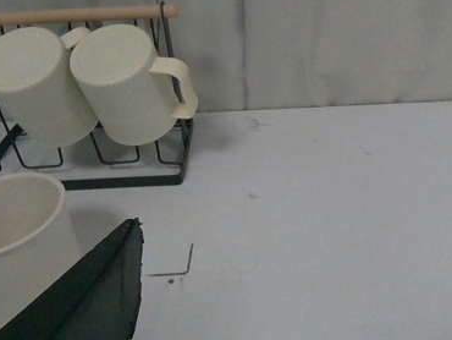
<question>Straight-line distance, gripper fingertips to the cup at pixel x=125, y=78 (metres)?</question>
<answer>0.352 metres</answer>
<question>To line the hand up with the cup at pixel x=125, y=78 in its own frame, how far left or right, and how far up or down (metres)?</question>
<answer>0.144 metres left, 0.115 metres down</answer>
